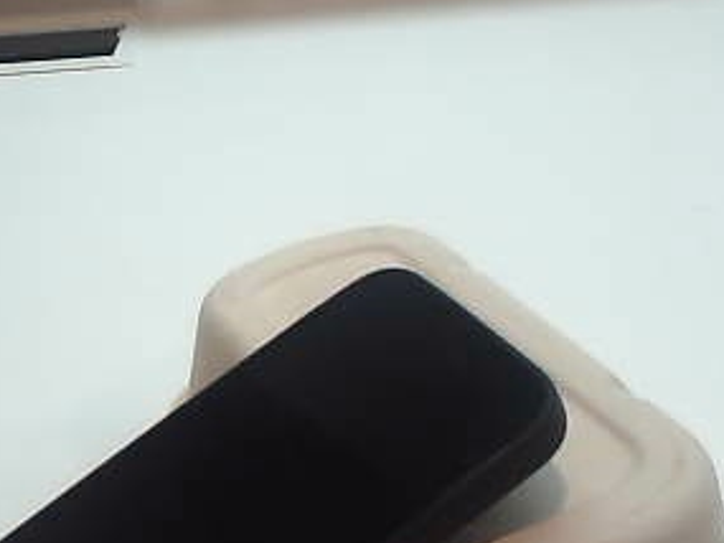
1. Judging from the image, how far is the spot at pixel (506, 364) from the spot at pixel (382, 168)? [m]
Approx. 0.271 meters.
2. Which of the spot at pixel (661, 125) and the spot at pixel (384, 318) is at the front, depth-wise?
The spot at pixel (384, 318).
3. From this vantage point, how far off is the spot at pixel (621, 521)? [m]
Approx. 0.258 meters.
4. Of the two, the spot at pixel (478, 72) and the spot at pixel (562, 498), which is closest to the camera?
The spot at pixel (562, 498).
5. Check: the spot at pixel (506, 364) nearer than 0.19 meters to camera?
No.
6. What's the range from the camera to the spot at pixel (382, 168)? [m]
Approx. 0.524 meters.
